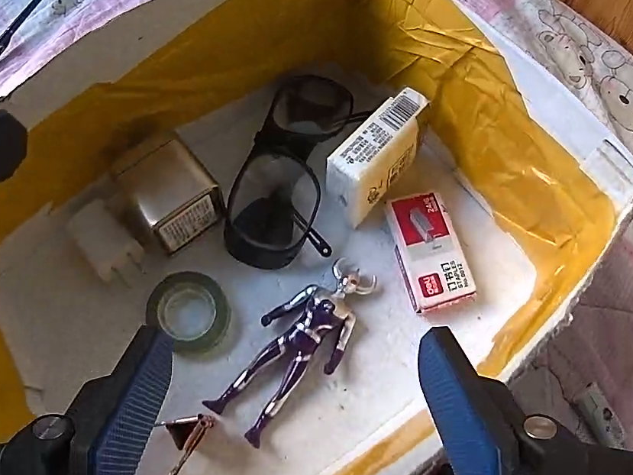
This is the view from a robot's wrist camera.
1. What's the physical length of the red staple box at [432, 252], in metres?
About 0.070 m.
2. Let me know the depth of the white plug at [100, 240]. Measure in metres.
About 0.264 m.
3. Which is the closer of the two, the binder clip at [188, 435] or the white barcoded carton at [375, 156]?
The binder clip.
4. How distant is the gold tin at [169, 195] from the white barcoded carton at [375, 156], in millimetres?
About 113 mm.
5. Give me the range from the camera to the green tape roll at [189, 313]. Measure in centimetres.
About 26.2 cm.
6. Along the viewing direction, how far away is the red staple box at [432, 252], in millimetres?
About 267 mm.
